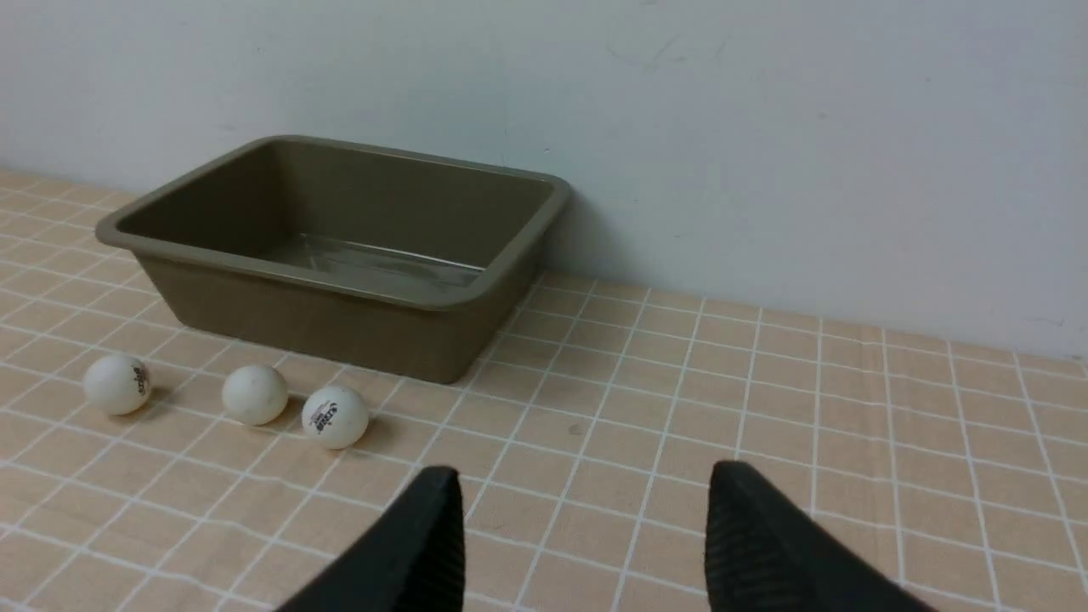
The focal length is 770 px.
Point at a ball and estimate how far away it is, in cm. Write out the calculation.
Pixel: (334, 410)
Endpoints: (309, 397), (361, 435)
Size in the image = √((361 - 309)² + (435 - 397)²) = 64 px
True size ≈ 4.0 cm
Distance = focal length × true size / size in the image = 770 × 4.0 / 64 = 48.1 cm
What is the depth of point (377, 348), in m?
0.55
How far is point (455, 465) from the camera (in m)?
0.49
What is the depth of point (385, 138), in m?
0.70
